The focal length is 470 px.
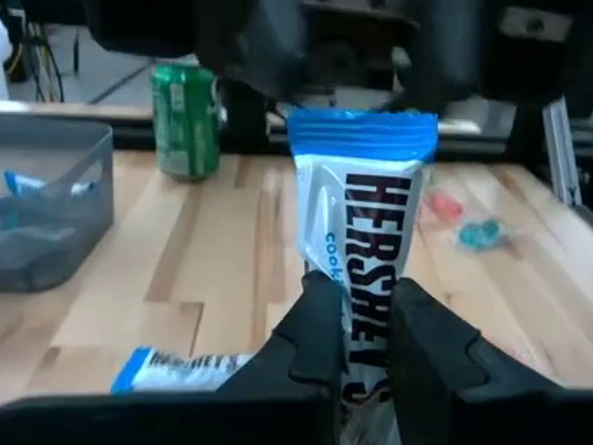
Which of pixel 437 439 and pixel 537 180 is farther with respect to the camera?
pixel 537 180

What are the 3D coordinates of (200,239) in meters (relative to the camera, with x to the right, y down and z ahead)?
(-0.081, 0.014, 0.402)

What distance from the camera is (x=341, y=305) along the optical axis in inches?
3.55

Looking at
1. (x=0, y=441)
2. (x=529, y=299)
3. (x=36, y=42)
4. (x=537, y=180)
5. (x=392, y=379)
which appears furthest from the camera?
(x=36, y=42)

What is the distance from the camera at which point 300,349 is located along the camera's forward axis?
0.229ft

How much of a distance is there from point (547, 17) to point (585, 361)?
229 mm

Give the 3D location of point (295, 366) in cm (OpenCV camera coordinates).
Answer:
(0.0, 2.0, 6.5)

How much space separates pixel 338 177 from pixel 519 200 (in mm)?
462

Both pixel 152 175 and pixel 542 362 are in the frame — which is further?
pixel 152 175

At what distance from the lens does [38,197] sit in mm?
309

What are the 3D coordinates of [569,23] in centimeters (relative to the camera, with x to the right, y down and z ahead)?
(10.1, -7.3, 16.4)

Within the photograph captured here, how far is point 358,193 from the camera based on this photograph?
0.325 ft

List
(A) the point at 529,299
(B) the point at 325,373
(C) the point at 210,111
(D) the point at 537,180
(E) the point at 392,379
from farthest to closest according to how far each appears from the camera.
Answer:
(D) the point at 537,180
(C) the point at 210,111
(A) the point at 529,299
(E) the point at 392,379
(B) the point at 325,373

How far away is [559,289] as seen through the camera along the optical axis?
35.8 centimetres

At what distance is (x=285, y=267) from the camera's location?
14.55 inches

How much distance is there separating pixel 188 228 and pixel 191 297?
96mm

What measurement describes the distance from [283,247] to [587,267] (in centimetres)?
26.2

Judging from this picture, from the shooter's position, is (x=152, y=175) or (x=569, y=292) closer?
(x=569, y=292)

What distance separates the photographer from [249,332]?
306 mm

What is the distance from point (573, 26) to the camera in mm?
164

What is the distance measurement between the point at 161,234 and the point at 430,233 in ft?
0.788

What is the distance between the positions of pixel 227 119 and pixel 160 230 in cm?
20.6

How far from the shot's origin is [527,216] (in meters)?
0.464
